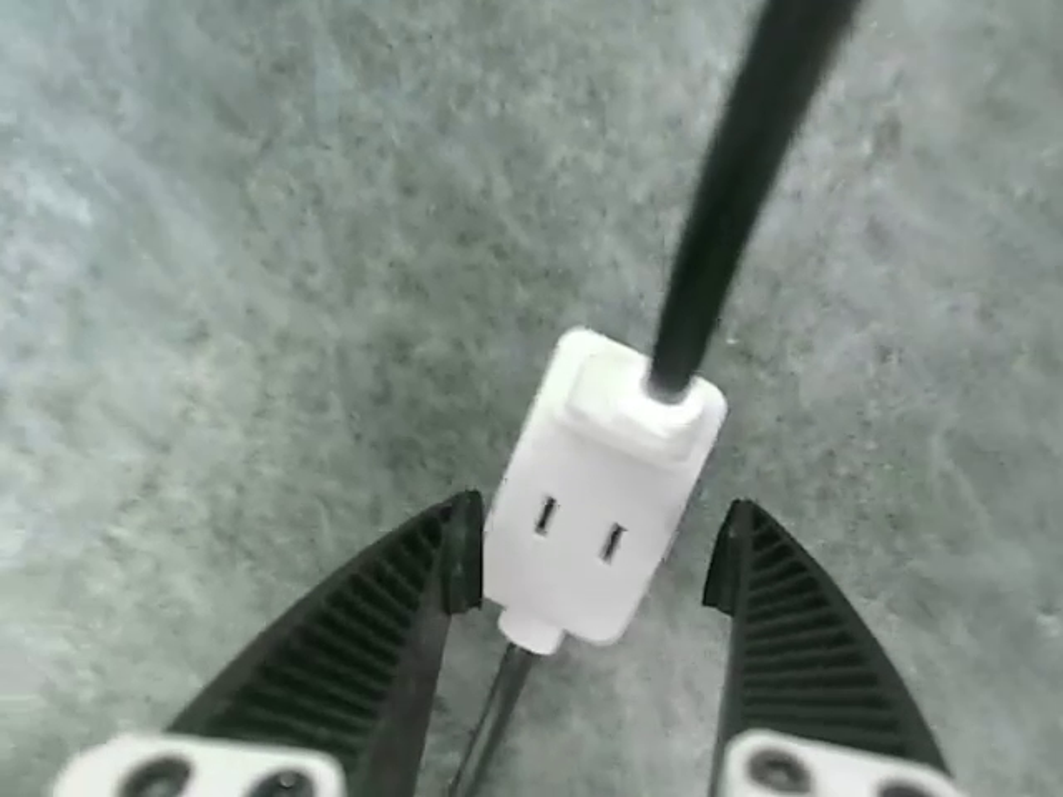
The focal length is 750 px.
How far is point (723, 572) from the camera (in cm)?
11.7
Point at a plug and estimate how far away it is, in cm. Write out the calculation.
Pixel: (600, 480)
Edge pixels: (506, 468), (673, 538)
Size in pixels = sqrt((673 - 506)^2 + (538 - 468)^2) = 181 px
Actual size ≈ 2.9 cm
Depth = focal length * actual size / size in pixels = 750 * 2.9 / 181 = 12.0 cm
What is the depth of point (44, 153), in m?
0.144
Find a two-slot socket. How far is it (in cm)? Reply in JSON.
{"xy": [610, 547], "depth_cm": 12.2}
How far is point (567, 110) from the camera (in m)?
0.136
